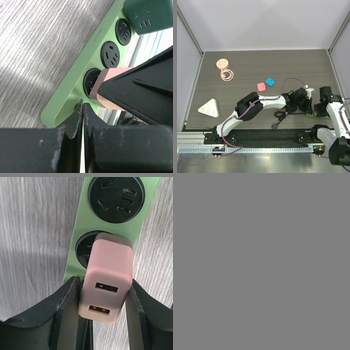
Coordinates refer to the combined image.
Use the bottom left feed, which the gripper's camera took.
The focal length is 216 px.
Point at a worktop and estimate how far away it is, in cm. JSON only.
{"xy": [2, 209], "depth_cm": 18.0}
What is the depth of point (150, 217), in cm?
17.6
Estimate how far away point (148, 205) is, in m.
0.140
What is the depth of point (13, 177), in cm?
16.5
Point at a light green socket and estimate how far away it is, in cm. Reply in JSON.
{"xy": [86, 220], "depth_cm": 14.9}
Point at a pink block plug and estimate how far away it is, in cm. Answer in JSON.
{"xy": [106, 278], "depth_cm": 11.9}
